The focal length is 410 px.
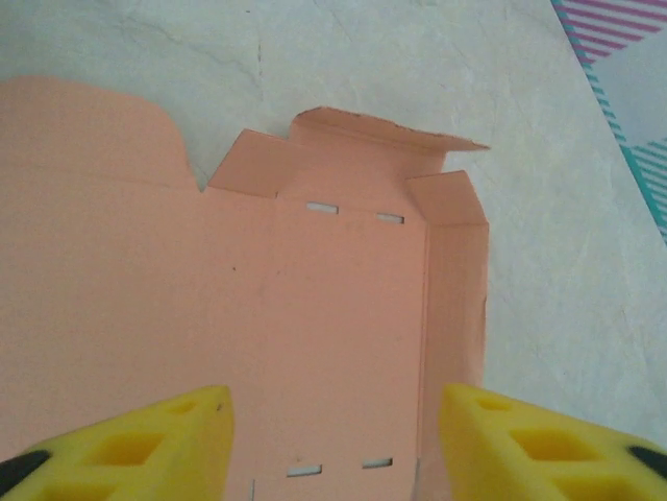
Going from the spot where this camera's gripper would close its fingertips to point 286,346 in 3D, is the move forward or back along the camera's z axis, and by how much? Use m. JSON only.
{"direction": "forward", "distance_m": 0.130}

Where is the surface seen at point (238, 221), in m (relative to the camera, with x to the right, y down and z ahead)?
(-0.048, -0.016, 0.216)

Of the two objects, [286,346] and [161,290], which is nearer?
[161,290]

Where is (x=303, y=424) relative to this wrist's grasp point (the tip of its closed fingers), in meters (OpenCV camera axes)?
(-0.015, 0.059, 0.131)

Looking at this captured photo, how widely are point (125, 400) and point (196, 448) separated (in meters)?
0.14

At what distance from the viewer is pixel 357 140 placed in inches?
9.83

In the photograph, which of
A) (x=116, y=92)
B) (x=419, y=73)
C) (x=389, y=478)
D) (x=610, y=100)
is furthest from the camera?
(x=610, y=100)

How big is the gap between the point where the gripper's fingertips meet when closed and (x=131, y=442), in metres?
0.04

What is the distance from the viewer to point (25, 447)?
172 millimetres

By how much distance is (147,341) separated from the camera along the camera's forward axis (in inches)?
7.65

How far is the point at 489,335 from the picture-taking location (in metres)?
0.28

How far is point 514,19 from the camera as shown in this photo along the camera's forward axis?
12.39 inches

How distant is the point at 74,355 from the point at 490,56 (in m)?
0.32

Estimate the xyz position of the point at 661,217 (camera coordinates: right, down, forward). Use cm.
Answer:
(31.9, -3.3, 38.9)

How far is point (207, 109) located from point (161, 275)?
3.50 inches

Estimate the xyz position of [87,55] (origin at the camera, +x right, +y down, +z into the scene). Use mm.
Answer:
(-114, -92, 191)

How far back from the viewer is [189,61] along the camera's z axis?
0.691 ft

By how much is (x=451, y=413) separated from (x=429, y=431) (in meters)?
0.20

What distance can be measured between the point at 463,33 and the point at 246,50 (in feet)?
0.54

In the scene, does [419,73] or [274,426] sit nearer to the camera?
[274,426]

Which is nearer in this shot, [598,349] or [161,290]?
[161,290]

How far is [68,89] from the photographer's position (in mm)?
187

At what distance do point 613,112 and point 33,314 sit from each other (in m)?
0.46

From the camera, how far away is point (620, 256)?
1.155 ft

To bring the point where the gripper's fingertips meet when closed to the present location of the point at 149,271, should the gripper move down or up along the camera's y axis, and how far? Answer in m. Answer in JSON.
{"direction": "up", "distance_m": 0.025}

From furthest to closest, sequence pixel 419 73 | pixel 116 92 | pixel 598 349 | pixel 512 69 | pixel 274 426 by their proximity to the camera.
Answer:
pixel 598 349 > pixel 512 69 > pixel 419 73 > pixel 274 426 > pixel 116 92

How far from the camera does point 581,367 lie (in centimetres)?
32.2
